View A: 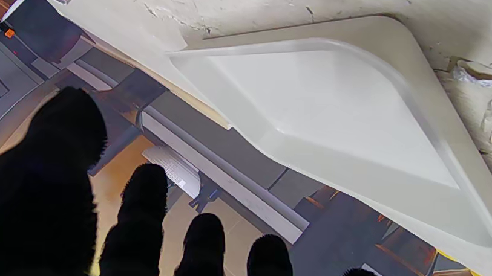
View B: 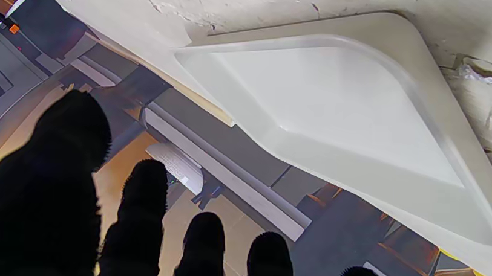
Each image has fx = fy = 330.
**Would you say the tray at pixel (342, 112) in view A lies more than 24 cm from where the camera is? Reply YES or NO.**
YES.

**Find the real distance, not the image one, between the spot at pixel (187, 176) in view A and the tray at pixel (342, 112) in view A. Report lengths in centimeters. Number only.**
35.0

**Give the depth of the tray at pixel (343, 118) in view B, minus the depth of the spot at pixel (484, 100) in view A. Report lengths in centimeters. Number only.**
12.4

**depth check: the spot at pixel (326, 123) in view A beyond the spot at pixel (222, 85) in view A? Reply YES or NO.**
NO.

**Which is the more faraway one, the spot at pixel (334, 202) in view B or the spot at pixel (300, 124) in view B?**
spot at pixel (334, 202) in view B

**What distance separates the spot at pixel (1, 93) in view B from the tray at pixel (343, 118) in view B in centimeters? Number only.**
91.3

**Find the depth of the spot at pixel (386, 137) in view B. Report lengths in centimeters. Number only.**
31.3

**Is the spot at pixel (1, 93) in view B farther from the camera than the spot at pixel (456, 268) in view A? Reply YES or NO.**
YES.

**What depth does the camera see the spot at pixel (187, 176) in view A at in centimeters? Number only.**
59.4

